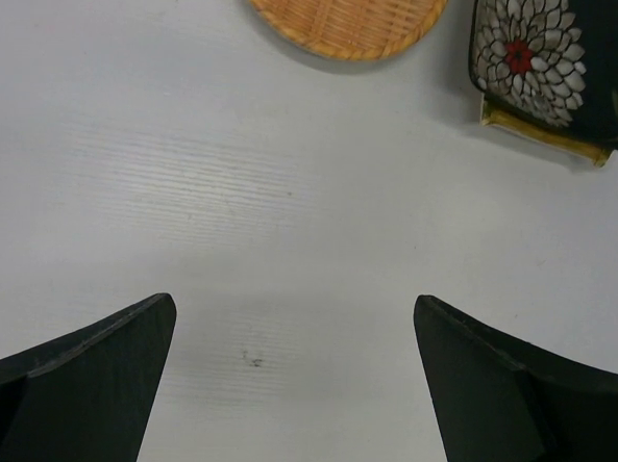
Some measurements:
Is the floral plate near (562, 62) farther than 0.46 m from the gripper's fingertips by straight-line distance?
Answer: no
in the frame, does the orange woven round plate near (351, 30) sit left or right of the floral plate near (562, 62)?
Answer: left
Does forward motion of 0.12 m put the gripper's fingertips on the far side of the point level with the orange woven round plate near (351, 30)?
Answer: no
